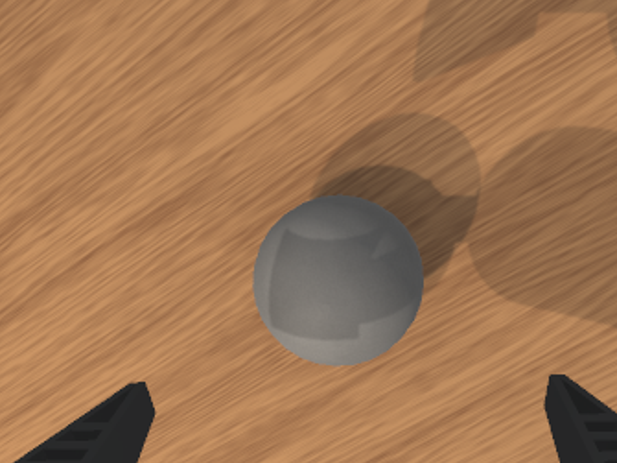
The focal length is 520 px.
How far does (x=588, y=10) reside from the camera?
197 mm

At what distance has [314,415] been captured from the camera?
0.849ft

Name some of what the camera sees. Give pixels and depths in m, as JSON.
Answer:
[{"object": "ball", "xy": [337, 281], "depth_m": 0.173}]

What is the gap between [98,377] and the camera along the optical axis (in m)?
0.278

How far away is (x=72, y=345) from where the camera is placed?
27.7 cm

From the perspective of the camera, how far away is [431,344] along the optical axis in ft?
0.784

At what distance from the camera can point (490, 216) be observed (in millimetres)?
221

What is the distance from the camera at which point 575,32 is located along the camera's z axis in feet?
0.656
